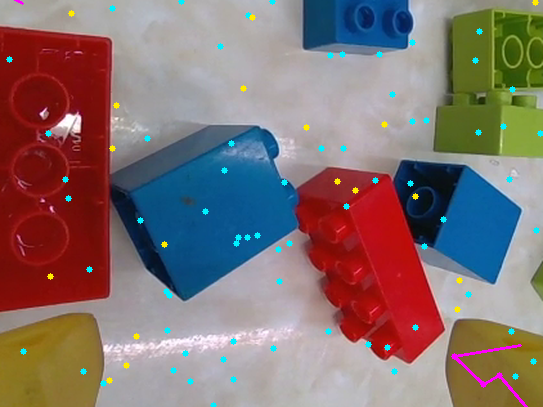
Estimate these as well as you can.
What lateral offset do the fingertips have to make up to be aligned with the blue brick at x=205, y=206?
Left 1.8 cm
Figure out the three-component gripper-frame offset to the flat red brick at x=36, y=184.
Left 5.5 cm, up 1.5 cm, forward 3.2 cm
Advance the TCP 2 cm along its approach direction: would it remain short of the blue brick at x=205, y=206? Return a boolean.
True
